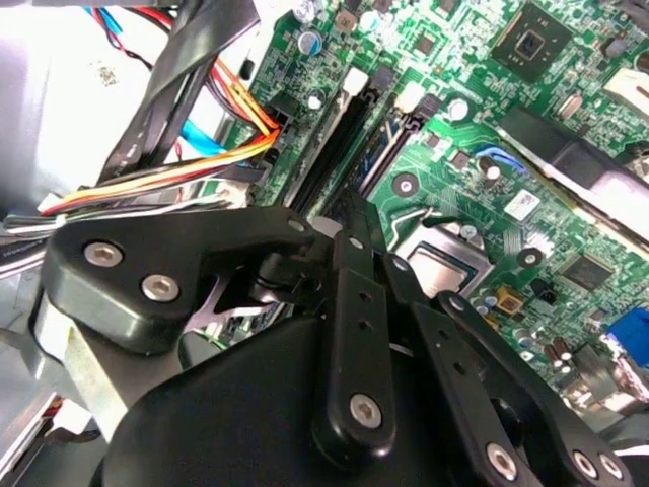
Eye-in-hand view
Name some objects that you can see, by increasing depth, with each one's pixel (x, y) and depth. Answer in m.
1. black cable bundle: [201, 29]; 0.098 m
2. black cable bundle: [211, 85]; 0.125 m
3. black square chip: [533, 40]; 0.150 m
4. black square chip: [425, 44]; 0.154 m
5. black square chip: [460, 160]; 0.175 m
6. black square chip: [585, 272]; 0.198 m
7. green motherboard: [556, 271]; 0.202 m
8. black square chip: [598, 315]; 0.213 m

